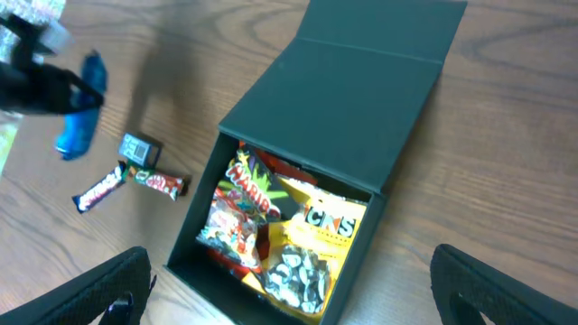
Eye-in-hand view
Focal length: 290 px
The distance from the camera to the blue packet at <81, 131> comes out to 467 mm.
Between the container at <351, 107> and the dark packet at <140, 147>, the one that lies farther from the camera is the dark packet.
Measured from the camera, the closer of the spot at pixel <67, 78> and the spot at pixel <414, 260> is the spot at pixel <414, 260>.
